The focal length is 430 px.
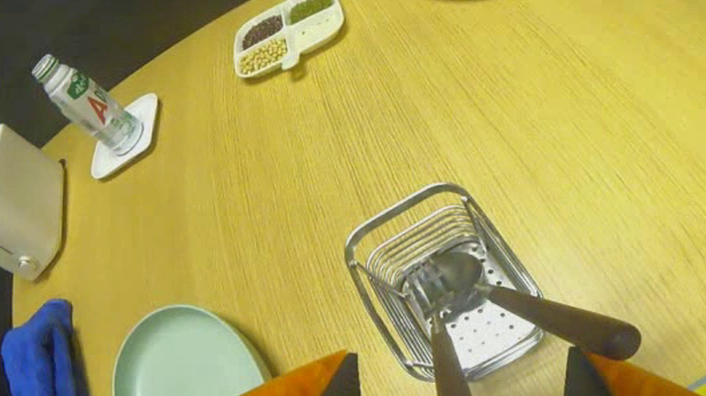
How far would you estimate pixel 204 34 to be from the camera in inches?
28.03

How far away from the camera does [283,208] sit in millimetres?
412

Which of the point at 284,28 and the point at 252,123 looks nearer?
the point at 252,123

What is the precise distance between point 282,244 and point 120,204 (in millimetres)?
298

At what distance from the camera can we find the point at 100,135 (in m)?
0.552

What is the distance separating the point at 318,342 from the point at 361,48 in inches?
15.00

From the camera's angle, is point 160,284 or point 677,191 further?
point 160,284

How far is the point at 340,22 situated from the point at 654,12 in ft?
1.286

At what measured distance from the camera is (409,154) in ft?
1.268

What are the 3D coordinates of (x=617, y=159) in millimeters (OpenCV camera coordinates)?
(209, -35, 296)

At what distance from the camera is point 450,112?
392 mm

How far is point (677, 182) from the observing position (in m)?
0.261

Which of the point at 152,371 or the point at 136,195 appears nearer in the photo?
the point at 152,371

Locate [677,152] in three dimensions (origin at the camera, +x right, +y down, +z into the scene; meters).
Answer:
(0.256, -0.041, 0.271)

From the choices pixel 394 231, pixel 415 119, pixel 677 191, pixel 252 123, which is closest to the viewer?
pixel 677 191

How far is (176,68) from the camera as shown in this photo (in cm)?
67.6

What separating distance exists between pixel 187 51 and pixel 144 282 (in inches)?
18.90

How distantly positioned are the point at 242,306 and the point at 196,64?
47.6cm

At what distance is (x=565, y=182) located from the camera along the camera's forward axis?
12.07 inches

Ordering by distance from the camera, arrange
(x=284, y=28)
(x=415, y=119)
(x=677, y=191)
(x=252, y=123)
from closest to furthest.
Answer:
1. (x=677, y=191)
2. (x=415, y=119)
3. (x=252, y=123)
4. (x=284, y=28)

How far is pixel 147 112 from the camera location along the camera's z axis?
611mm

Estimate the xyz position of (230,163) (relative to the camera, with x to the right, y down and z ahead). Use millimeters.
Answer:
(-143, -43, 478)

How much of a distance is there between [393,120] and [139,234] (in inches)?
13.55
